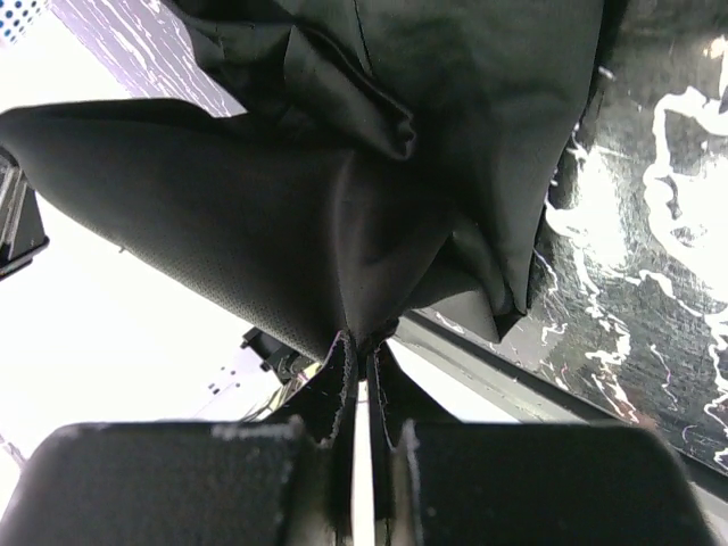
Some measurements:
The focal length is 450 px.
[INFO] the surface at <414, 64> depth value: 154mm
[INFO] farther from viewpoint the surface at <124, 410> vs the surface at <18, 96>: the surface at <124, 410>
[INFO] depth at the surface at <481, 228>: 205mm
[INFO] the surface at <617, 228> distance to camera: 148mm
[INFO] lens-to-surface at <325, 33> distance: 176mm
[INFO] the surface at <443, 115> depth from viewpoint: 165mm
